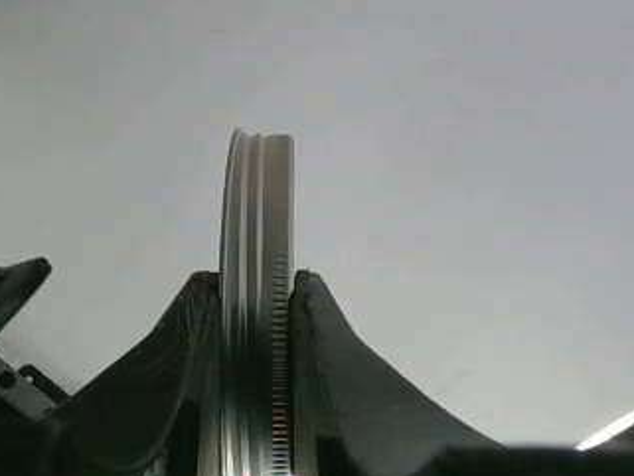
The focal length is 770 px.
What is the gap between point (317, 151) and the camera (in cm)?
85.0

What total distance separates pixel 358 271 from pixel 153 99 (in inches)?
12.28

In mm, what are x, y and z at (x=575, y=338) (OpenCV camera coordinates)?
(312, 121, 972)

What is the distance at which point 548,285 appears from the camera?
937mm

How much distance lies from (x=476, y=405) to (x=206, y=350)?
0.962 m

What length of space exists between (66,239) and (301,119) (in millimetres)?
314

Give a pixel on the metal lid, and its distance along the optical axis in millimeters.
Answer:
(259, 210), 136 millimeters

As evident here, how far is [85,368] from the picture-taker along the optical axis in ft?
3.226

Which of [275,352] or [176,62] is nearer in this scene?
[275,352]

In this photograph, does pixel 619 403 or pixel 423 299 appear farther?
pixel 619 403

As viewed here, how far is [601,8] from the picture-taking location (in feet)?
2.579

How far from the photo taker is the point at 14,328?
958 millimetres

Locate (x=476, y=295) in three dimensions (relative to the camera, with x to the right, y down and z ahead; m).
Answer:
(0.188, 0.067, 0.941)

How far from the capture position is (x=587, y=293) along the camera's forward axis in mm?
943

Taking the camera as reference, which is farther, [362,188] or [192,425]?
[362,188]

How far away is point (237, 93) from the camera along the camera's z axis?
2.683 ft

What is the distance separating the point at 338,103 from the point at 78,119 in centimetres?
28.6

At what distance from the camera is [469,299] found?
944 millimetres
